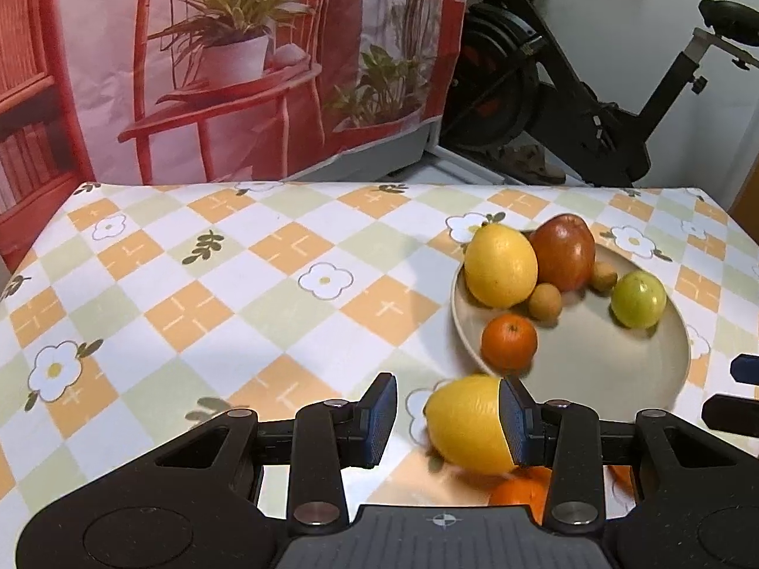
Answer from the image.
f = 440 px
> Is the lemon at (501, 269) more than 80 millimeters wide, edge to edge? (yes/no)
no
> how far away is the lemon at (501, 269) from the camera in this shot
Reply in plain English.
The lemon at (501, 269) is at a depth of 31.3 centimeters.
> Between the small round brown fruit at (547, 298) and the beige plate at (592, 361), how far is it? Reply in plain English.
A string stretched from the beige plate at (592, 361) to the small round brown fruit at (547, 298) would measure 6.0 centimeters.
